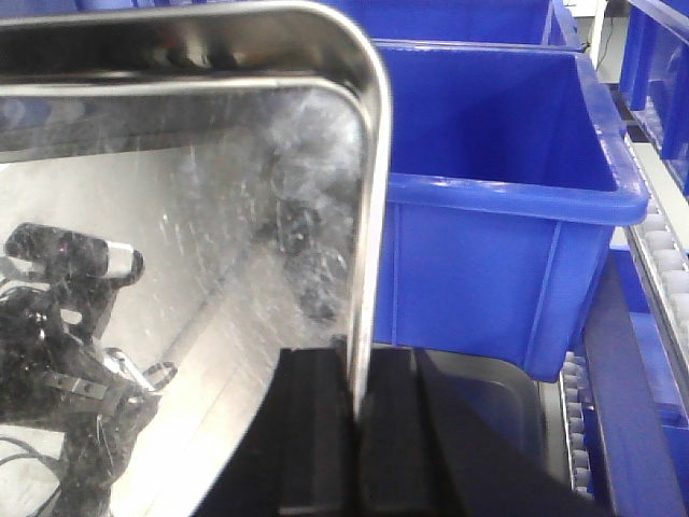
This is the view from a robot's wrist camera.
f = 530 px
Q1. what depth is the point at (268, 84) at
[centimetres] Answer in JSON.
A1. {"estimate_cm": 16.2}

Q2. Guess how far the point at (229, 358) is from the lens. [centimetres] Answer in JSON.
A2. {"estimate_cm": 17.1}

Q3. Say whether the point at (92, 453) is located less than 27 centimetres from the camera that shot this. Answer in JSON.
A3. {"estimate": true}

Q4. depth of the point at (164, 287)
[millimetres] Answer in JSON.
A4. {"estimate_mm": 175}

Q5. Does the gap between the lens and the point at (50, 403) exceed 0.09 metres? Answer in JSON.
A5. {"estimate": true}

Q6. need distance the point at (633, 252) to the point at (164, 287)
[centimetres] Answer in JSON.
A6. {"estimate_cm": 55.6}

